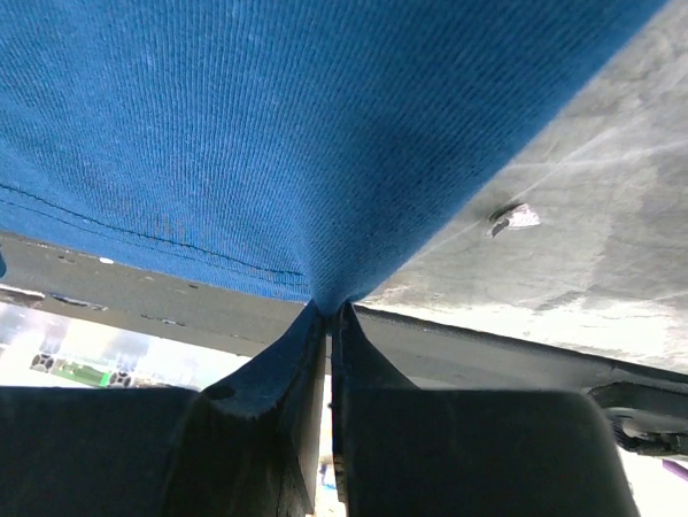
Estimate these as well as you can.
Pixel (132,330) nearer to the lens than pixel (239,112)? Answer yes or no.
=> No
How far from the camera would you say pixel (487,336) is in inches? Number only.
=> 6.2
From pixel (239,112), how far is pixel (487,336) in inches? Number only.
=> 4.6
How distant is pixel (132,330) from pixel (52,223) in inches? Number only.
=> 5.9
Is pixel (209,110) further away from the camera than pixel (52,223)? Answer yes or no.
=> No
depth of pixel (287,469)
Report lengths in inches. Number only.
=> 2.4
